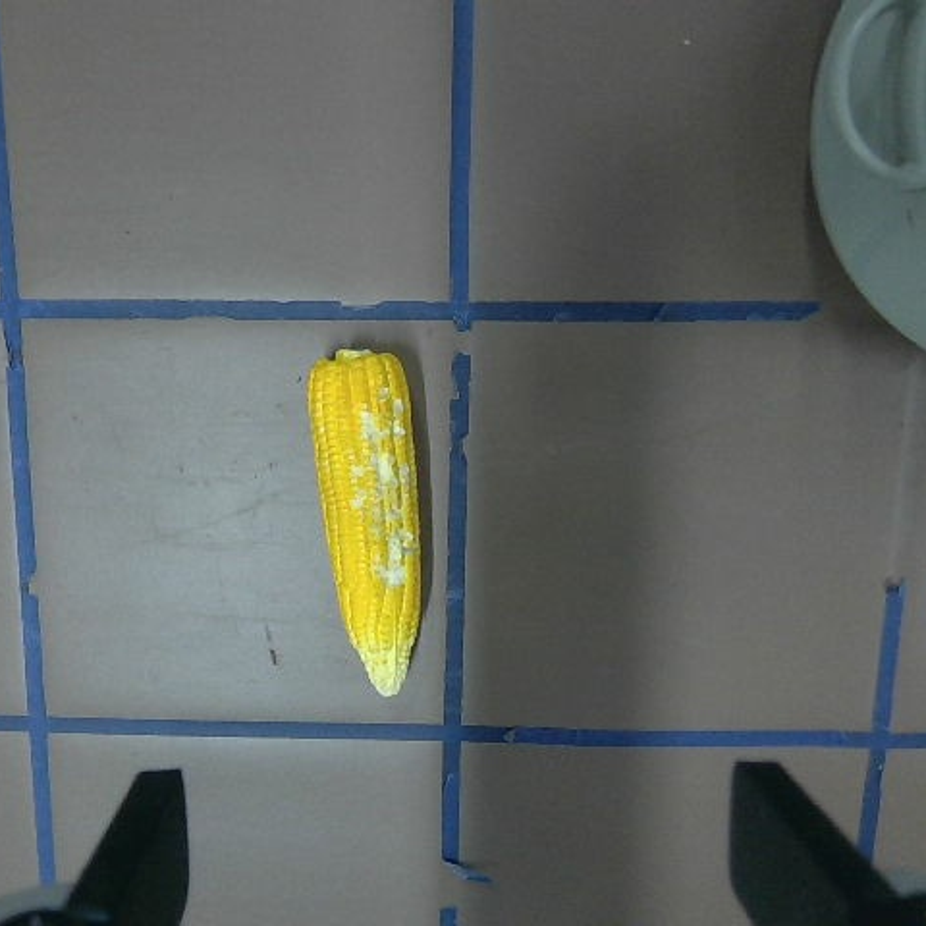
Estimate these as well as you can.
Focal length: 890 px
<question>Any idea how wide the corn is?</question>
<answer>About 48 millimeters</answer>
